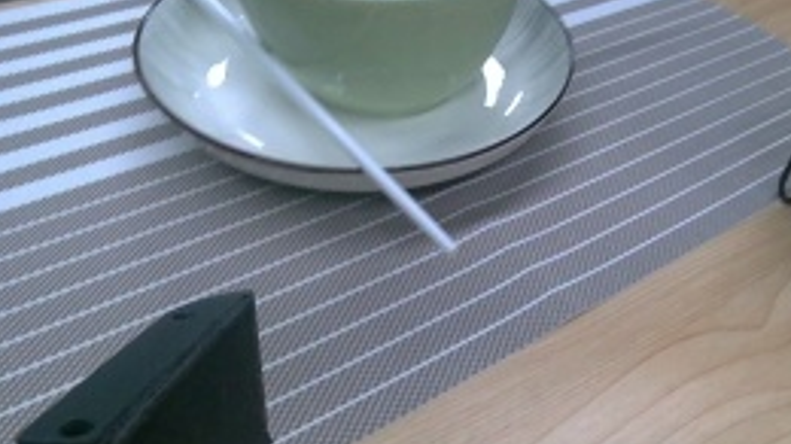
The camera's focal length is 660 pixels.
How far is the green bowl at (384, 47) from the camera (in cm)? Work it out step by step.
True span ≈ 9.6 cm
Opposite edges: (247, 16), (509, 16)
Apparent span = 509 − 247 = 262 px
Distance from the camera = focal length × true span / apparent span = 660 × 9.6 / 262 = 24.2 cm
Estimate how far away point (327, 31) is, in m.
0.228
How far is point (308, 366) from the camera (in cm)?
21.0
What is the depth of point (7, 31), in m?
0.315
